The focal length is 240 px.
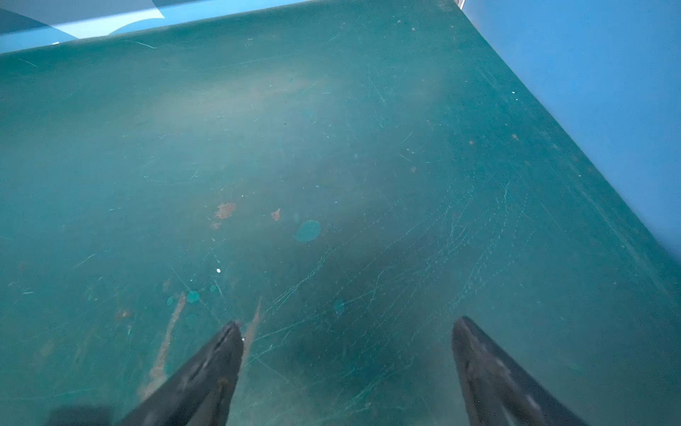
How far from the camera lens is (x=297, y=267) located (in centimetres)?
16.3

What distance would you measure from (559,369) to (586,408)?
0.02m

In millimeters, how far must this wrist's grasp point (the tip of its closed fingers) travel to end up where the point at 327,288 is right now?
63

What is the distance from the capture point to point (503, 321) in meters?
0.14

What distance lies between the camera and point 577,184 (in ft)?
0.60

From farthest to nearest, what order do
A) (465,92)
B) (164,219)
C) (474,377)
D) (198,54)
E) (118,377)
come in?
(198,54), (465,92), (164,219), (118,377), (474,377)

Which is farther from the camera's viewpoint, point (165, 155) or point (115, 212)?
point (165, 155)

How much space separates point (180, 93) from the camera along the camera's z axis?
24.8 centimetres

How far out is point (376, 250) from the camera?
0.17 metres

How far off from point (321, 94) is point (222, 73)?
117mm

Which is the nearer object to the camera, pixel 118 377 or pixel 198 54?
pixel 118 377

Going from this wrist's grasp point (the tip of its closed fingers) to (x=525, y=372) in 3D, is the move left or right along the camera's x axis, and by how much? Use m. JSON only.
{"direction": "right", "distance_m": 0.052}

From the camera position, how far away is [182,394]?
0.204 ft

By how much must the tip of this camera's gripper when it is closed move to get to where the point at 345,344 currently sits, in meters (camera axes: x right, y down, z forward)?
(0.003, 0.032, 0.047)

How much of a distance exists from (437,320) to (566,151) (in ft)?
0.57

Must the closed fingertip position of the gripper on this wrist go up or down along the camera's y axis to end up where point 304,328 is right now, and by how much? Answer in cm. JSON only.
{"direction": "down", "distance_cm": 2.6}

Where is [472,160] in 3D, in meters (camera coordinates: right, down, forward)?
(0.108, -0.028, 0.198)

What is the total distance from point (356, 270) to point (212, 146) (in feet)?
0.54

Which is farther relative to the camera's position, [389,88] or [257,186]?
[389,88]

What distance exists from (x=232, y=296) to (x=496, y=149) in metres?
0.23

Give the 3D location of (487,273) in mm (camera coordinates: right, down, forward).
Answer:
(96, 48, 158)

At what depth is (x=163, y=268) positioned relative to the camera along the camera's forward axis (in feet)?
0.54

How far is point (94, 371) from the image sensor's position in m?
0.14

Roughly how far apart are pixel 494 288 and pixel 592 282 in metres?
0.06

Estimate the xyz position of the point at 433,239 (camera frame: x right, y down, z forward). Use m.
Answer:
(0.064, 0.029, 0.169)

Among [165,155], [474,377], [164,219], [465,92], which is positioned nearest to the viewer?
[474,377]

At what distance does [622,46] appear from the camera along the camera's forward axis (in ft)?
0.61
